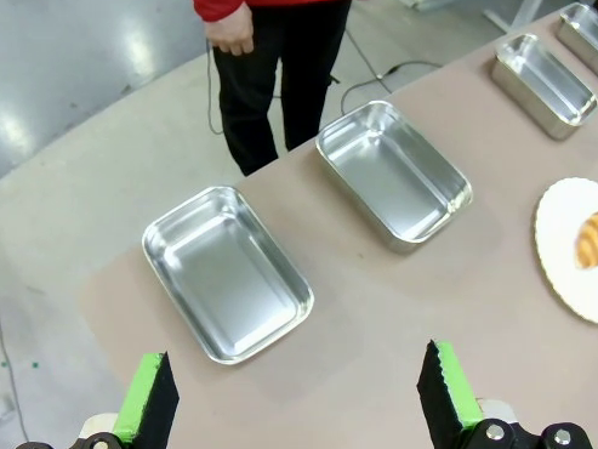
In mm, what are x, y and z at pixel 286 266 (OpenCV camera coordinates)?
(-13, 45, 475)

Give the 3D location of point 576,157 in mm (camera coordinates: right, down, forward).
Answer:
(453, -113, 613)

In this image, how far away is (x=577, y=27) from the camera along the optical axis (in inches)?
30.02

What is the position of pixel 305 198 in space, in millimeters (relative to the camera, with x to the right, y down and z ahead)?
(8, -33, 559)

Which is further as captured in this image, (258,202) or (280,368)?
(258,202)

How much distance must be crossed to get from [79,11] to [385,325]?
7.912 ft

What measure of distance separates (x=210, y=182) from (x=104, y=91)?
0.723m

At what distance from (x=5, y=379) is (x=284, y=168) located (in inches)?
53.90

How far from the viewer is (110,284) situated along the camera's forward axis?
0.498 m

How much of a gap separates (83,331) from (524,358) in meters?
1.352

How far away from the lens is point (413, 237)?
0.539 meters

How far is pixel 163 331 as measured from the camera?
1.570ft

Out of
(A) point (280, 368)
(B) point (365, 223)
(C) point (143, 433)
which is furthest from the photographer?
(B) point (365, 223)

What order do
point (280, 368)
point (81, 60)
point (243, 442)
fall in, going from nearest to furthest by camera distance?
point (243, 442) < point (280, 368) < point (81, 60)

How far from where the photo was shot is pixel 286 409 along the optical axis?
449 mm

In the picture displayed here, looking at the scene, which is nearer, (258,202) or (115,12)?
(258,202)

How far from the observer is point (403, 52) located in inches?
74.71

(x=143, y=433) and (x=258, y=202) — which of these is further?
(x=258, y=202)

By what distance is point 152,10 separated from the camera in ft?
6.624

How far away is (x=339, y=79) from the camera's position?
1.815 meters

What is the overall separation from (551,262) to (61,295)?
4.878ft

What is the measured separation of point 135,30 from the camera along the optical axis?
1.952 m

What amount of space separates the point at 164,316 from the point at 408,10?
2.097 m
